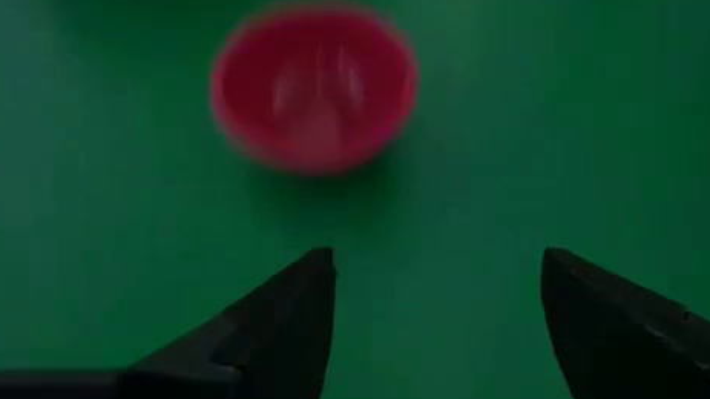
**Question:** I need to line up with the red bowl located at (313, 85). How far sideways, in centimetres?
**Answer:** left 7.1 centimetres

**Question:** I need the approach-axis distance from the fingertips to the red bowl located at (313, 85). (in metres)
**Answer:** approx. 0.247 metres

